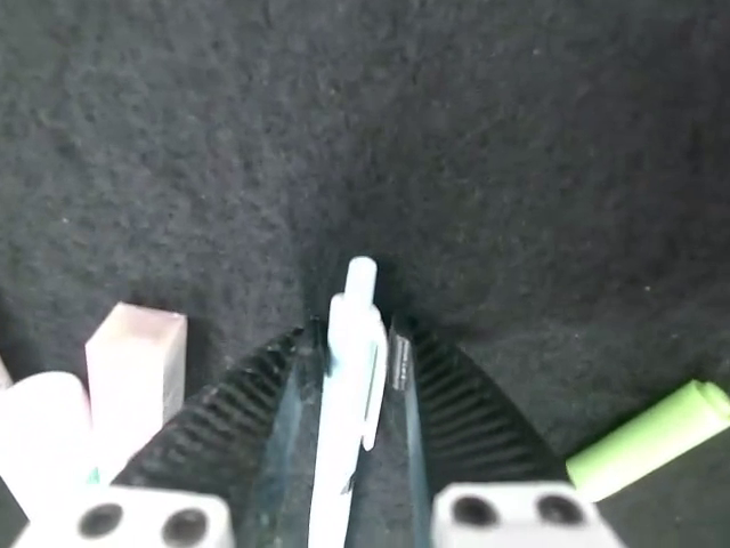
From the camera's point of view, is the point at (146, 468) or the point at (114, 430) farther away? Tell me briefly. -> That's the point at (114, 430).
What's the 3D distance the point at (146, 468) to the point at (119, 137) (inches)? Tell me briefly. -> That's roughly 2.3 inches.
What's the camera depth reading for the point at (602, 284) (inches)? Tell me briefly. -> I'd estimate 4.1 inches.
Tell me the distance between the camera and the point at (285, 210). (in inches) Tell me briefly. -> About 4.0 inches.
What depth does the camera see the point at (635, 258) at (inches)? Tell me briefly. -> I'd say 4.0 inches.
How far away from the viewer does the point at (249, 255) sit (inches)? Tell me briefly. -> Roughly 4.3 inches from the viewpoint.
